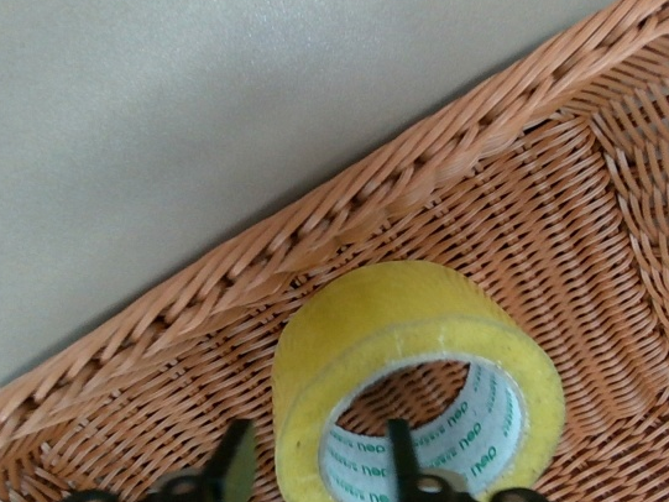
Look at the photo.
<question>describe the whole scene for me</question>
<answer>A roll of yellow tape sits in a brown woven basket, with its white inner core showing repeated green lettering. The basket's braided rim runs diagonally across the view, with a plain grey surface beyond it. Two dark gripper fingers reach in from the bottom edge.</answer>
<question>How far away from the viewer does the tape at pixel (383, 320) sit in millimeters? Just the number.</question>
<answer>152</answer>
<question>What's the z-distance of the spot at pixel (512, 491) from the camera in millimeters? Just the number.</question>
<answer>106</answer>
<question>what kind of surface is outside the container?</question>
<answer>a plain, smooth grey surface</answer>
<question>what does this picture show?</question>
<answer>A wrist camera view of a roll of yellow tape in a woven basket, with black gripper fingers at the bottom.</answer>
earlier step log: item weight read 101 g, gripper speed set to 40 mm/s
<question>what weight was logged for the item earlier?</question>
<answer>101 g</answer>
